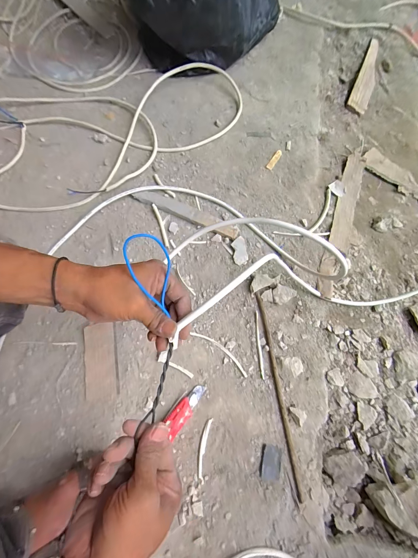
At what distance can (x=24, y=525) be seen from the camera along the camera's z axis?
354mm

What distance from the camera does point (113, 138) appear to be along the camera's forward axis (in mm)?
689

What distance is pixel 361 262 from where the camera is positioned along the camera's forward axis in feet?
1.94

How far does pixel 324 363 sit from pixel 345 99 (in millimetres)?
729

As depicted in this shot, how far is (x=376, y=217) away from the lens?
637 millimetres

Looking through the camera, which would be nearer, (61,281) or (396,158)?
(61,281)

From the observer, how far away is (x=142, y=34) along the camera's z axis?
2.570 feet

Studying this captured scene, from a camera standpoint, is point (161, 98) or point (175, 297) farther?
point (161, 98)

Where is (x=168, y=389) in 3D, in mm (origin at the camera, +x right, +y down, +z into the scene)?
(-75, 206, 508)

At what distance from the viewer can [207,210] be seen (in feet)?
2.02

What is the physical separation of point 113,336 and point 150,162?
0.42 metres

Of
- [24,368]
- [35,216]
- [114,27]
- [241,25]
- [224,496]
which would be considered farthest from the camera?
[114,27]

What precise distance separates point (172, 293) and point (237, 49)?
0.76 metres

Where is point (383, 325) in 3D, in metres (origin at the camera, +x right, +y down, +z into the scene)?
(0.354, 0.093, 0.552)

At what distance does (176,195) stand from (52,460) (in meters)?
0.57

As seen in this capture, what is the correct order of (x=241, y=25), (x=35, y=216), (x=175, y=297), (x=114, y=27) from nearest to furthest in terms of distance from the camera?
(x=175, y=297)
(x=35, y=216)
(x=241, y=25)
(x=114, y=27)

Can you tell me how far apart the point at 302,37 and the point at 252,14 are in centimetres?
22.0

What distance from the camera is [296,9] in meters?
0.86

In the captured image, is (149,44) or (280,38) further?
(280,38)

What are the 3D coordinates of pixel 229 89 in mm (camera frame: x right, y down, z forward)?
(56, -524, 749)

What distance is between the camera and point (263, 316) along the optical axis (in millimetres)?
546

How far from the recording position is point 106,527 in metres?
0.22

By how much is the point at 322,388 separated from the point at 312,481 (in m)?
0.15
